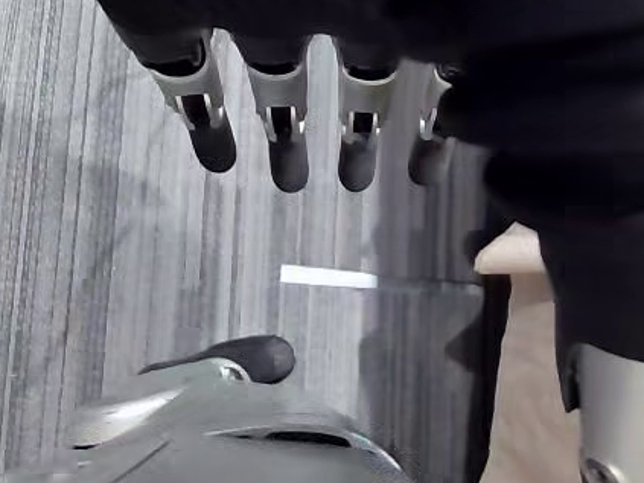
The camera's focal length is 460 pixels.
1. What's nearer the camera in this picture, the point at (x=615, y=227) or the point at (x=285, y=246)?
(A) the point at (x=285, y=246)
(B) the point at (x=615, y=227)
(B)
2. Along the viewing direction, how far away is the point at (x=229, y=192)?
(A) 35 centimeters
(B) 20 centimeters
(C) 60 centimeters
(C)
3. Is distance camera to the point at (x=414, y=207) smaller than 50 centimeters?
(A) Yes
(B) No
(B)
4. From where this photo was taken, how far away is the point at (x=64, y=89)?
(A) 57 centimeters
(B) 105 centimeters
(A)
